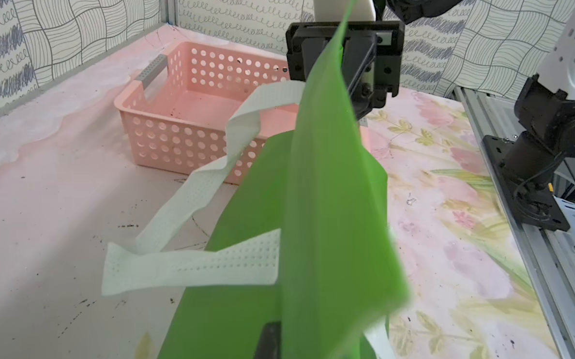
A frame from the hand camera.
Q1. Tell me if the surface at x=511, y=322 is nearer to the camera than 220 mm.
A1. No

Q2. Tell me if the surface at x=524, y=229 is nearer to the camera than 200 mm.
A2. No

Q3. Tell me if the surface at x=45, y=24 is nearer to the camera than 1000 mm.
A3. Yes

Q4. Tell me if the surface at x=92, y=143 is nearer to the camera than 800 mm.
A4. Yes

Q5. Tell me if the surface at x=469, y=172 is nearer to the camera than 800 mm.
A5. Yes

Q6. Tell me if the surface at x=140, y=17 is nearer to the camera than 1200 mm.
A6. Yes

